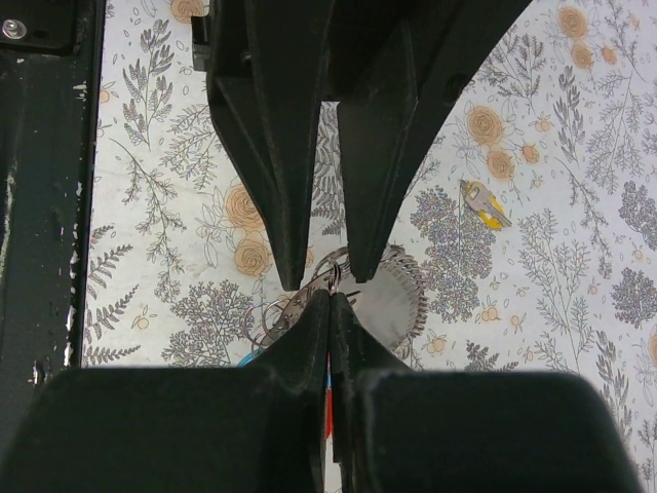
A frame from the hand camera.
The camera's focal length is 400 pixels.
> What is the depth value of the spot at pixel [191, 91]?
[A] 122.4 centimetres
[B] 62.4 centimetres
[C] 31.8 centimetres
C
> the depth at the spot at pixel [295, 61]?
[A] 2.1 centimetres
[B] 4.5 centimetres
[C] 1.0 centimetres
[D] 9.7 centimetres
D
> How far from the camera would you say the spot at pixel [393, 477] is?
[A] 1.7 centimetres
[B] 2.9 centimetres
B
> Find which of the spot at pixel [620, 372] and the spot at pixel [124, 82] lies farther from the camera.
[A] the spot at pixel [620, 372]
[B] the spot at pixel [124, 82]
A
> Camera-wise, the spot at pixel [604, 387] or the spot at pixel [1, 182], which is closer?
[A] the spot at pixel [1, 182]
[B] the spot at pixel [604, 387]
A
